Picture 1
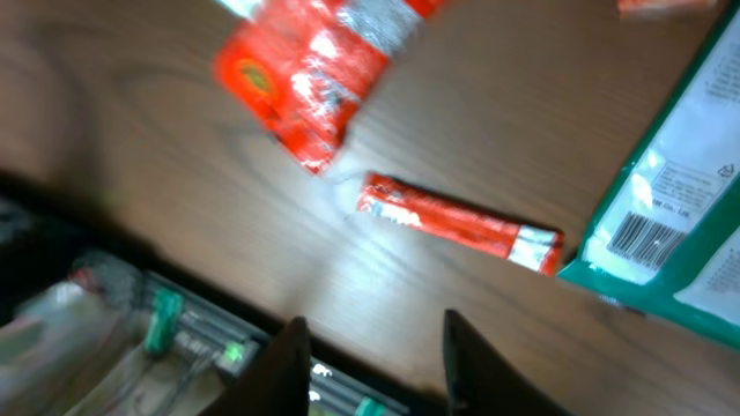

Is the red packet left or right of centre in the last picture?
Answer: Right.
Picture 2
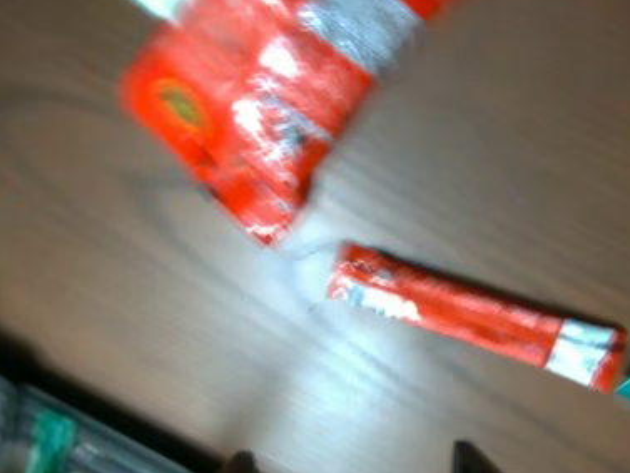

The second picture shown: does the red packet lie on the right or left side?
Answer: Right.
